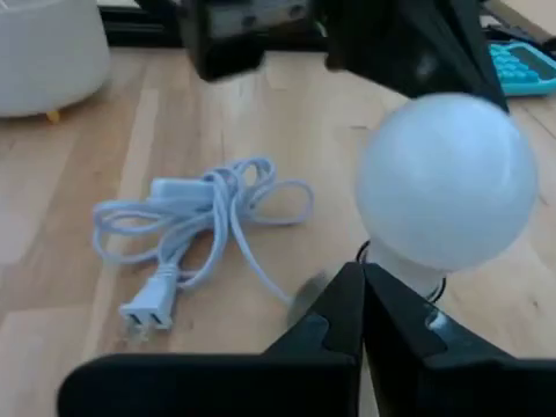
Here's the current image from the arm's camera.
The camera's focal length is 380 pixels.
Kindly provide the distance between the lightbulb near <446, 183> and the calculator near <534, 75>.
17.6 inches
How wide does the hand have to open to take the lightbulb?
2.4 inches
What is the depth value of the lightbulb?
4.6 inches
